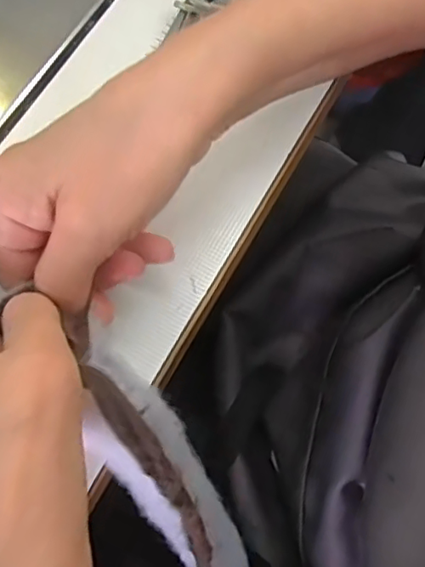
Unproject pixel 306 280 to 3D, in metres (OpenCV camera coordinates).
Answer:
(0.068, -0.003, 0.422)

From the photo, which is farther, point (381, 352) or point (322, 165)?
point (322, 165)

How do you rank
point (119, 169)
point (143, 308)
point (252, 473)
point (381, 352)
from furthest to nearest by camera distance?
point (252, 473) > point (381, 352) > point (143, 308) > point (119, 169)

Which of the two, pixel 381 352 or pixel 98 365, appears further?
pixel 381 352

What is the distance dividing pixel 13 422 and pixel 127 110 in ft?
0.330

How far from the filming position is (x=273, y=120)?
0.268 meters

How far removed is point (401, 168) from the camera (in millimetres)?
446

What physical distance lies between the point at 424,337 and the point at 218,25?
18.1cm

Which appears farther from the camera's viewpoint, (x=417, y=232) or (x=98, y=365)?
(x=417, y=232)

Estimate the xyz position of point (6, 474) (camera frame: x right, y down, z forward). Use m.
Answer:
(-0.052, 0.048, 0.154)

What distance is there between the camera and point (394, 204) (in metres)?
0.435

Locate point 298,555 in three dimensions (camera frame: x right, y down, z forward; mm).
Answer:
(51, 159, 358)

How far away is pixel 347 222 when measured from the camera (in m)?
0.420

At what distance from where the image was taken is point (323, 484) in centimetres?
36.9

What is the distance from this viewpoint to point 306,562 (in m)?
0.354

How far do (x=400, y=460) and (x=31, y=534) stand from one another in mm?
172

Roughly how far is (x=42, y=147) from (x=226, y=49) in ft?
0.228

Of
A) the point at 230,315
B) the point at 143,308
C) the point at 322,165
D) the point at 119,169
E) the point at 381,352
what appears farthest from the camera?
the point at 322,165

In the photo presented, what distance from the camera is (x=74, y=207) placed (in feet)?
0.623

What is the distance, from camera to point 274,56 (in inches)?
7.80

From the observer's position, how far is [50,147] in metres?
0.193

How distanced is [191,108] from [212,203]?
3.29 inches

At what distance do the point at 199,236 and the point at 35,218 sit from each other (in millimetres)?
86
